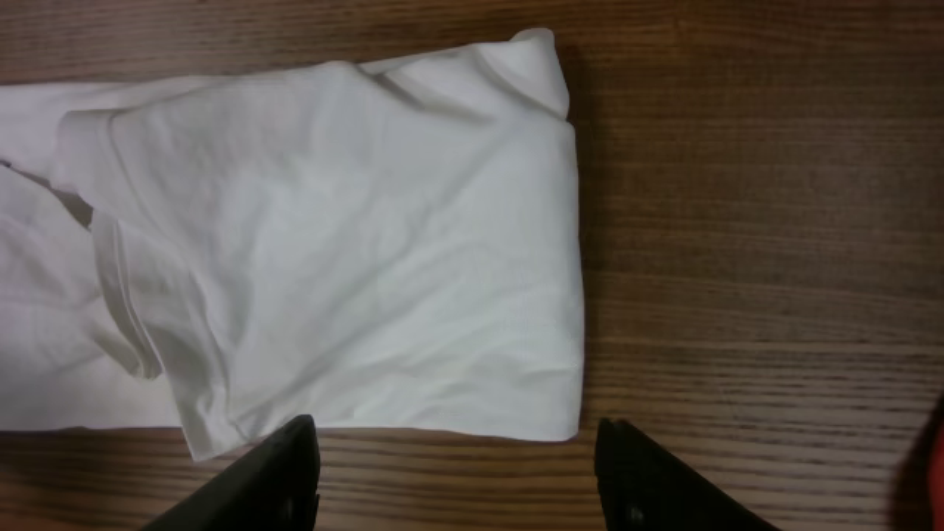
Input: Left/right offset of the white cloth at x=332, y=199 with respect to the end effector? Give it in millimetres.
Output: left 60 millimetres
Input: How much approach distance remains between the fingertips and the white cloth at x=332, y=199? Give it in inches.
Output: approx. 5.2 inches
